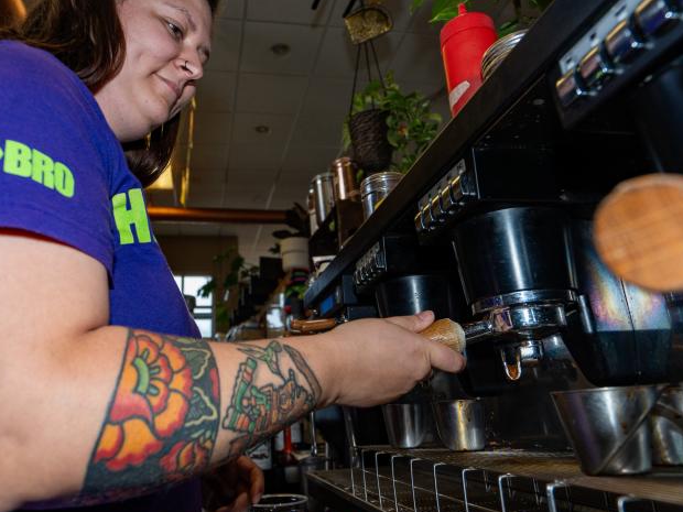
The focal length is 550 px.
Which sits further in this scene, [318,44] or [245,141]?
[245,141]

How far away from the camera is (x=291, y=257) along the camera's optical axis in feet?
12.0

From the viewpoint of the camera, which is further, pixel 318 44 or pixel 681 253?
pixel 318 44

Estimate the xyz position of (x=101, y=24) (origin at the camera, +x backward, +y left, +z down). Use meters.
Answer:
(-0.68, 0.32, -0.31)

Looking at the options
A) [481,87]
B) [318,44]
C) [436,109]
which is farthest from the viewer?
[436,109]

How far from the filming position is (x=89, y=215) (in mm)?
408

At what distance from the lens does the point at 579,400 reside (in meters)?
0.61

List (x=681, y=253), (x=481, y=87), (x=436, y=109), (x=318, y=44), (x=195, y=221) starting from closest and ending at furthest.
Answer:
(x=681, y=253) → (x=481, y=87) → (x=318, y=44) → (x=436, y=109) → (x=195, y=221)

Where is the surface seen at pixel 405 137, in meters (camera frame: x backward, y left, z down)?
(-1.84, -0.21, -0.39)

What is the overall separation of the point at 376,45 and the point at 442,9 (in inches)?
103

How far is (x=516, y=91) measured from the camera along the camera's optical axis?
1.93 feet

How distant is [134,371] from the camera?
1.28 ft

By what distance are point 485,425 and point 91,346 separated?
854 mm

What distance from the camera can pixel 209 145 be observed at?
4708 mm

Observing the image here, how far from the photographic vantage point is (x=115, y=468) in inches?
14.9

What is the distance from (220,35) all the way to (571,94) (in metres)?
3.12

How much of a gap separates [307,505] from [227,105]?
10.2 ft

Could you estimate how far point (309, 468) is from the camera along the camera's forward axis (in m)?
1.72

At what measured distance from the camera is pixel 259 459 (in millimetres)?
2143

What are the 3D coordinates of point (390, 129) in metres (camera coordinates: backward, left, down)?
(-1.84, -0.16, -0.42)

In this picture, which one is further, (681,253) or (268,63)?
(268,63)

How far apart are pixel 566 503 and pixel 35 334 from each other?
0.90 metres

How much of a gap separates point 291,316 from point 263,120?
2.24m
